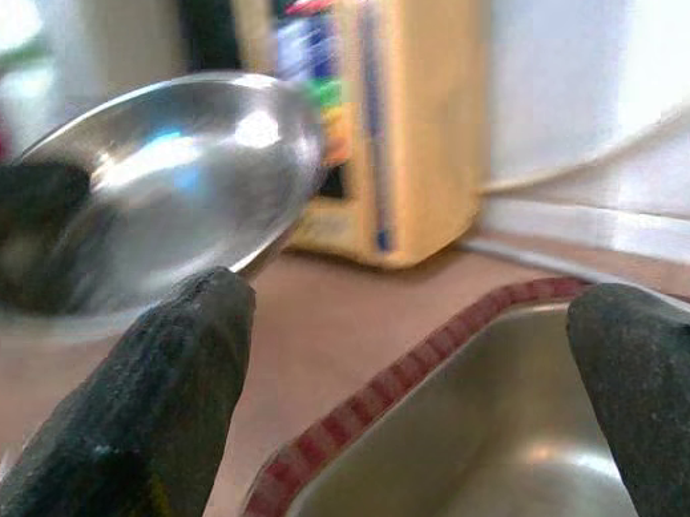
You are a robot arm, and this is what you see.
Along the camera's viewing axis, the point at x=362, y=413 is 28 centimetres out.
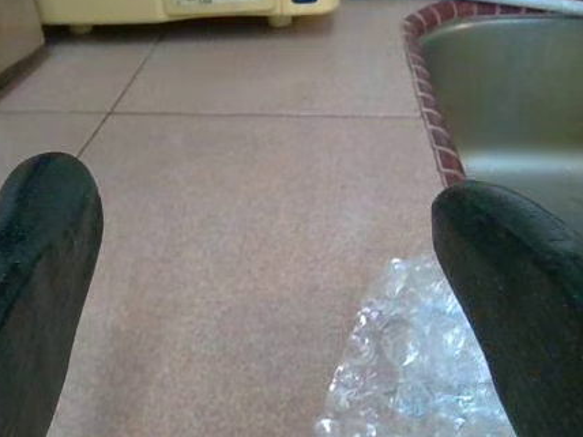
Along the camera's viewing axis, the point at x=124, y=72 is 35 centimetres out.
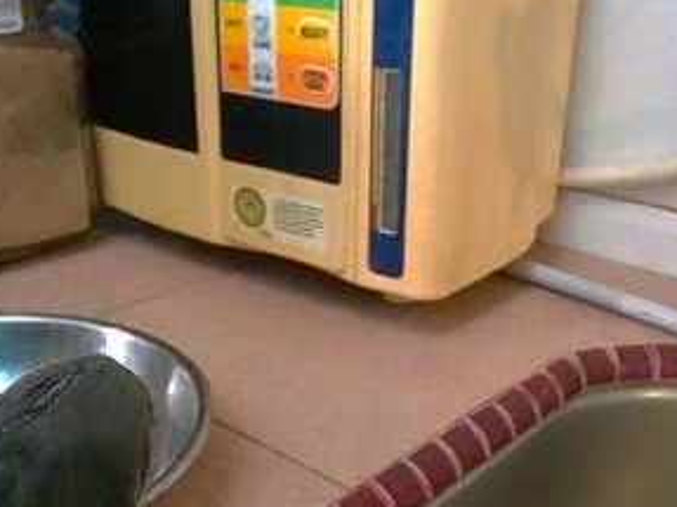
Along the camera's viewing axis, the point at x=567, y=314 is 45 centimetres out.
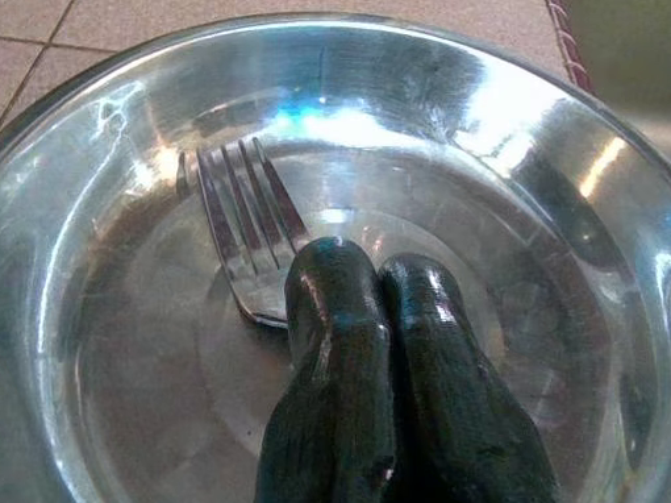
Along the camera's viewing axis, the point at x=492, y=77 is 15 centimetres out.
